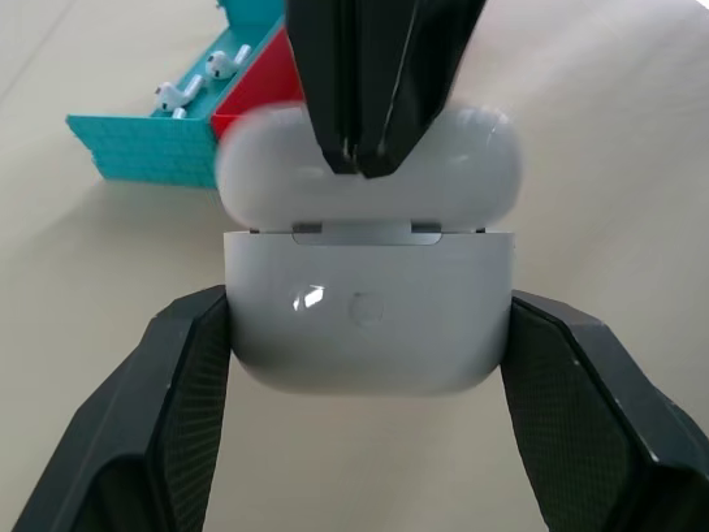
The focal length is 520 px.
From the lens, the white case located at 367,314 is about 0.086 m away.
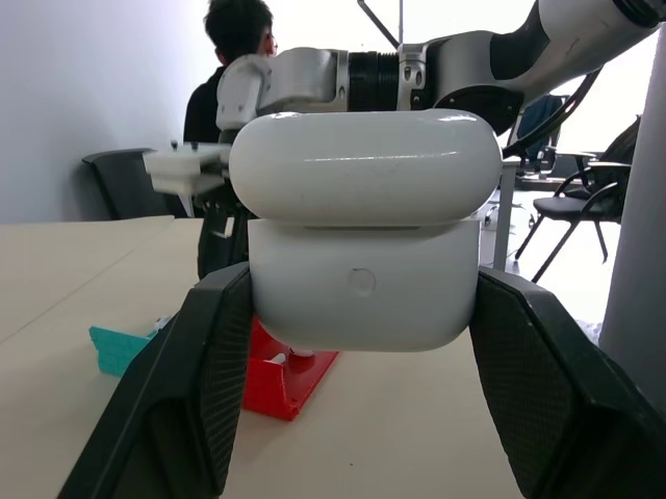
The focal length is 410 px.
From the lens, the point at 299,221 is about 0.084 m away.
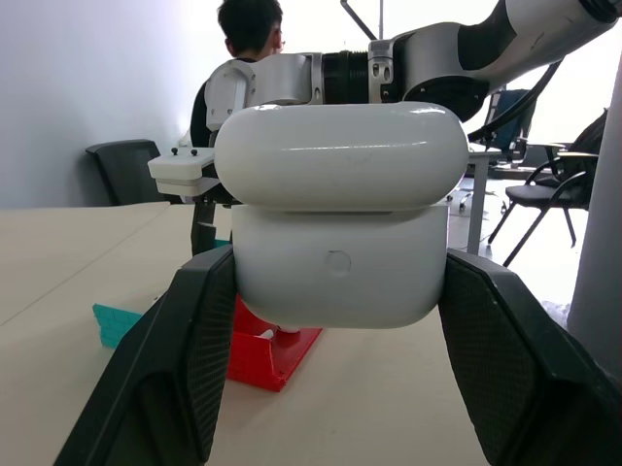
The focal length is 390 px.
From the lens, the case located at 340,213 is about 0.085 m away.
